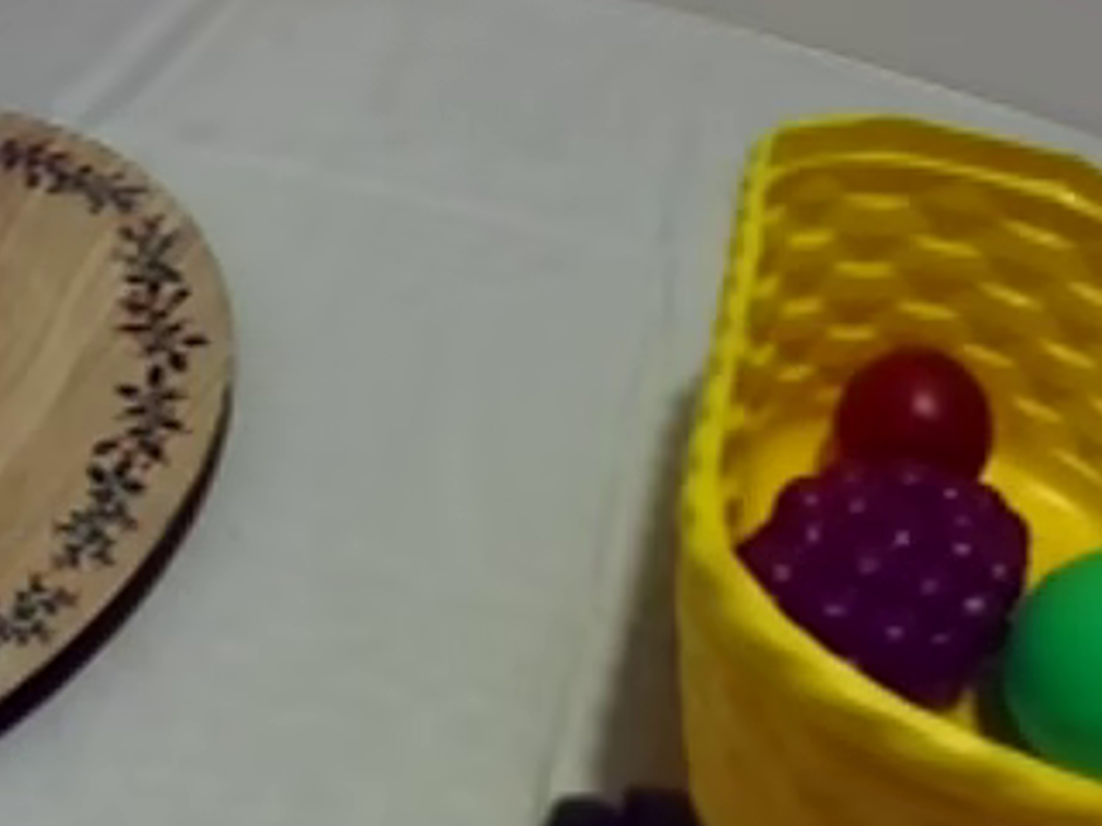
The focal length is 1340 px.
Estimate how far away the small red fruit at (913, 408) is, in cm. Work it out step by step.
Real size ≈ 4.4 cm
Edges: (839, 403), (990, 415)
Size in pixels = √((990 - 839)² + (415 - 403)²) = 151 px
Distance = focal length · real size / size in pixels = 1340 · 4.4 / 151 = 39.0 cm
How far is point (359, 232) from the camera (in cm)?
44.2
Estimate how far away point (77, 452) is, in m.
0.336
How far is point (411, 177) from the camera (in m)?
0.470
